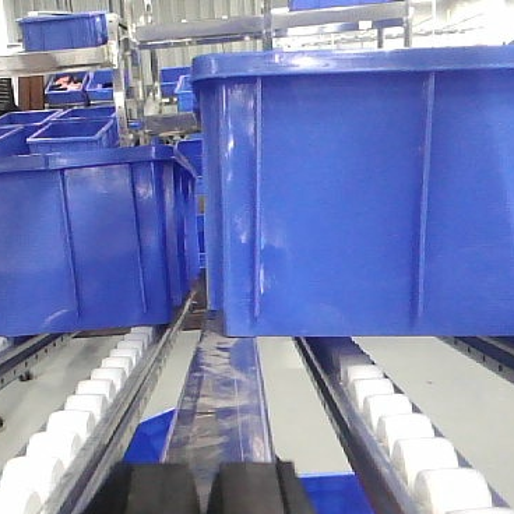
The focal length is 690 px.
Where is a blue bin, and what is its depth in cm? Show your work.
Pixel: (408, 192)
Endpoints: (423, 50), (425, 335)
Size in the image = sqrt((425 - 423)^2 + (335 - 50)^2) = 285 px
Actual size ≈ 17.5 cm
Distance = focal length * actual size / size in the image = 690 * 17.5 / 285 = 42.4 cm
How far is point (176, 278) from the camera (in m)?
0.767
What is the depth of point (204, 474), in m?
0.292
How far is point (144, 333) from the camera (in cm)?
72.1
